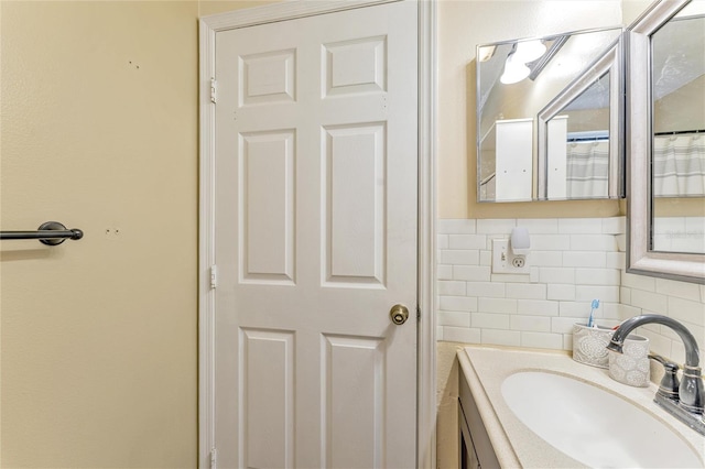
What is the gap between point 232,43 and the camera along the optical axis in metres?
1.18

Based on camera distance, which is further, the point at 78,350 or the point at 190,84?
the point at 190,84

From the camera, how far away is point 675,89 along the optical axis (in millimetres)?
732

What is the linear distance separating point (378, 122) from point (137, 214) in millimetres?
865

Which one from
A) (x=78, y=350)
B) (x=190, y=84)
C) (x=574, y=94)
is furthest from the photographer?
(x=190, y=84)

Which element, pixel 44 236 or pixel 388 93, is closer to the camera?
pixel 44 236

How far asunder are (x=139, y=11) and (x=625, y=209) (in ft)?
5.51

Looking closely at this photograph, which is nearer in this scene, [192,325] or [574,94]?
[574,94]

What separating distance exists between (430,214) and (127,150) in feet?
3.27

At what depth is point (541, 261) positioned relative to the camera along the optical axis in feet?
3.24

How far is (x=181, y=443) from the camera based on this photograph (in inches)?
44.6

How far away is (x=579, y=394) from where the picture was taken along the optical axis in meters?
0.81

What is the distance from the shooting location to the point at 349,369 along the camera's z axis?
1.08 meters

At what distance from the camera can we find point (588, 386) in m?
0.80

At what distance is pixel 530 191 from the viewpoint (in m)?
0.98

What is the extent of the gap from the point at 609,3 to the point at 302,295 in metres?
1.41

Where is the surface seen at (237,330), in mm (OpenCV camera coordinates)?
(-464, 388, 1188)

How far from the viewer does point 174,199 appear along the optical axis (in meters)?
1.10

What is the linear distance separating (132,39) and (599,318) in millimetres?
1738

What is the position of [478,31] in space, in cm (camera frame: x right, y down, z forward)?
(44, -71, 103)

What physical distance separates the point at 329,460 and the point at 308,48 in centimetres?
154

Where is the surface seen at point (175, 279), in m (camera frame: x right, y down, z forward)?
(-0.67, 0.17, 1.11)

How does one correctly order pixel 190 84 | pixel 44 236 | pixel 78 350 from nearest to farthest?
pixel 44 236, pixel 78 350, pixel 190 84
